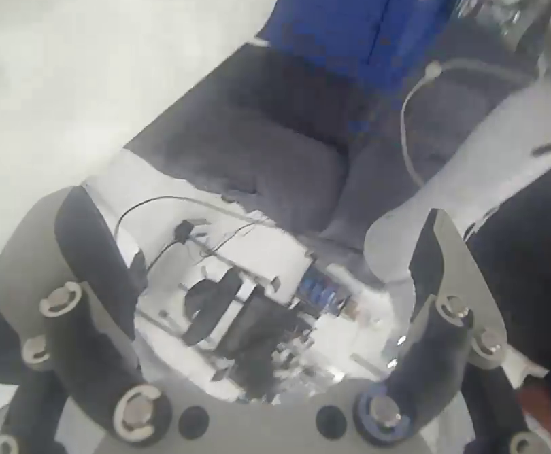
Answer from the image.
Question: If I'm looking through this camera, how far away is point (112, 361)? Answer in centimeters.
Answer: 7.1

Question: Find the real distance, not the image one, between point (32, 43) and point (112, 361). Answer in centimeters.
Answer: 20.0

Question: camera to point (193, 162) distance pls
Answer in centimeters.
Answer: 63.5

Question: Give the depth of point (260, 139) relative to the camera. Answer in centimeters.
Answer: 62.1

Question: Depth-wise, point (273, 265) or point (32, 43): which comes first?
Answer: point (32, 43)

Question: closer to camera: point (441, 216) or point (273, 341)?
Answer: point (441, 216)

